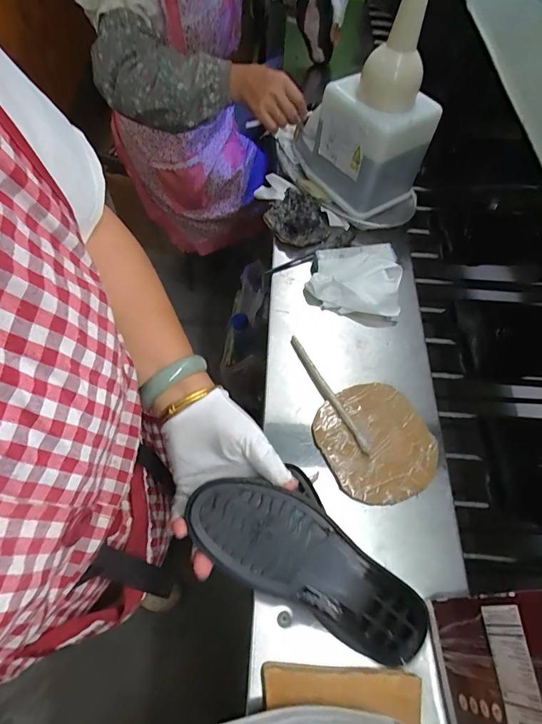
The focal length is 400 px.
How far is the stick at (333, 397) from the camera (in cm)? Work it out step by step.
Endpoints: (290, 341), (369, 453)
True size ≈ 18.9 cm
Size in the image = √((369 - 290)² + (453 - 341)²) = 137 px
Distance = focal length · true size / size in the image = 400 · 18.9 / 137 = 55.2 cm
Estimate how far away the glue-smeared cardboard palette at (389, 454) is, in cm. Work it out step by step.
Endpoints: (344, 389), (407, 499)
True size ≈ 16.7 cm
Size in the image = √((407 - 344)² + (499 - 389)²) = 127 px
Distance = focal length · true size / size in the image = 400 · 16.7 / 127 = 52.6 cm
